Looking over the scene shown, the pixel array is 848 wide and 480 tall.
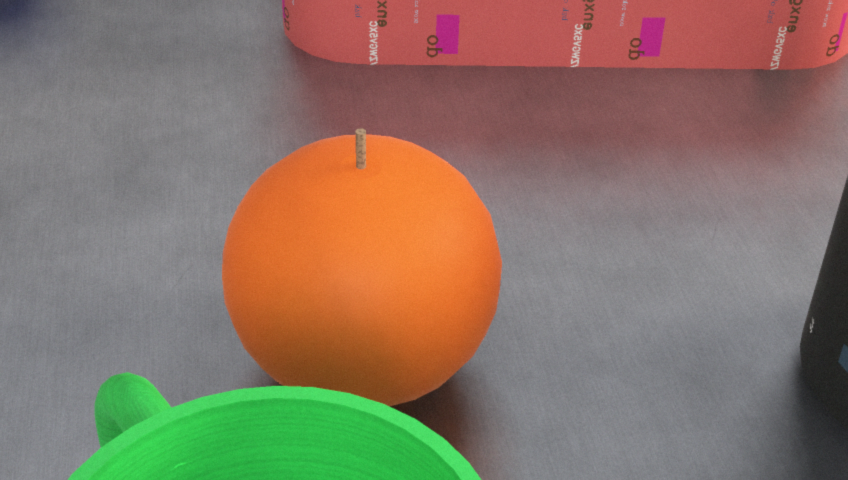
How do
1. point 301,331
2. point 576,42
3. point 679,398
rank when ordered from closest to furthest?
1. point 301,331
2. point 679,398
3. point 576,42

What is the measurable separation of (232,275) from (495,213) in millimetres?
117

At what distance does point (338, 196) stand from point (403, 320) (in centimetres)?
3.3

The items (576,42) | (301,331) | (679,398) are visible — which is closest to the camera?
(301,331)

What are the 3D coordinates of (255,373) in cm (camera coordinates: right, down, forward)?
(-4.6, 3.6, 33.9)

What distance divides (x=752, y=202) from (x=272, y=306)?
0.598ft

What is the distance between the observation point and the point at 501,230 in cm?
39.0

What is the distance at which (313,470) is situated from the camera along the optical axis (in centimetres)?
23.3

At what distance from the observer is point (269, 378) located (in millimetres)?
337

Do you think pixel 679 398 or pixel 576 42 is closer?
pixel 679 398

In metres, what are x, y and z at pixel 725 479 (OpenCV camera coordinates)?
(0.076, 0.060, 0.313)

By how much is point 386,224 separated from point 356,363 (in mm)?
34

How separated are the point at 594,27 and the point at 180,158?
0.518ft

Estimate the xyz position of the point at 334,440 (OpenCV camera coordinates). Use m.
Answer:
(-0.016, 0.037, 0.227)

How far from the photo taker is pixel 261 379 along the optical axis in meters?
0.34

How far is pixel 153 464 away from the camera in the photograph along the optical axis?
21.9cm

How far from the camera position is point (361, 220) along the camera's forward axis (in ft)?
0.95

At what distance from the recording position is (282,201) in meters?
0.30

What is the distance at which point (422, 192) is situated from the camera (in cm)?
29.8

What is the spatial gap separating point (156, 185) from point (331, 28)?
97 millimetres

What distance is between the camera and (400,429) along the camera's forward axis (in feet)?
0.71

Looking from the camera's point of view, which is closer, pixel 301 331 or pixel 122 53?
pixel 301 331

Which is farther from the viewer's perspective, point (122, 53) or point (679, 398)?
point (122, 53)
